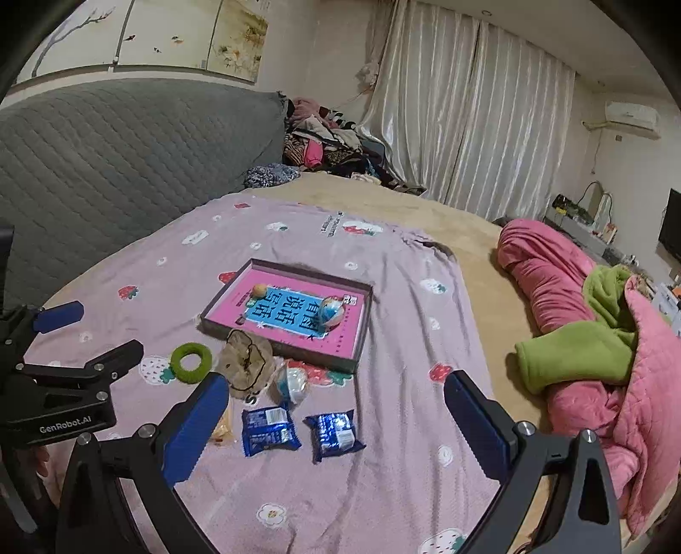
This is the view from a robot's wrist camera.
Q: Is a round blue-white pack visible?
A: Yes.
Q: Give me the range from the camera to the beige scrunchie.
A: It's about 381 mm away.
